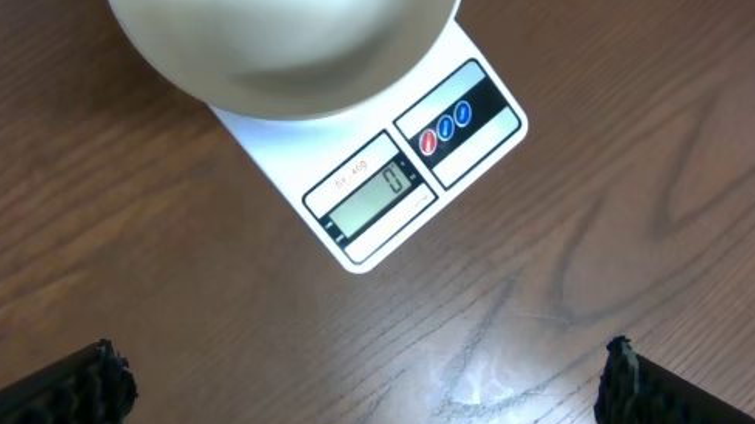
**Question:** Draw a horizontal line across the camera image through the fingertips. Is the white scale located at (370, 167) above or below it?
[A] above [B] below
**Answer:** A

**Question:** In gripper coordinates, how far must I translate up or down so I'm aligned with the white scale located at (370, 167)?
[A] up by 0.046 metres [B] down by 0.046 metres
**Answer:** B

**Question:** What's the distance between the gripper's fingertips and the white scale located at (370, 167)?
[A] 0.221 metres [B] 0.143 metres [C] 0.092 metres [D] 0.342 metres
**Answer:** A

